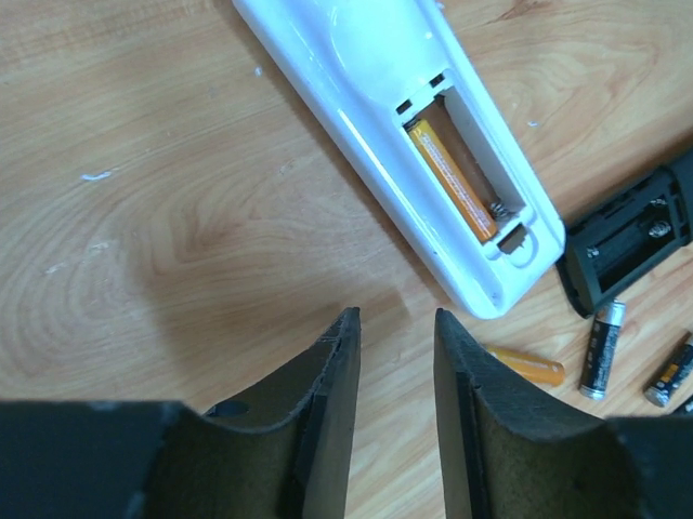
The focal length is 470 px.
Along the approach direction, how far must the gripper still advance to reach the black remote control at x=681, y=207? Report lengths in mm. Number only. -> 62
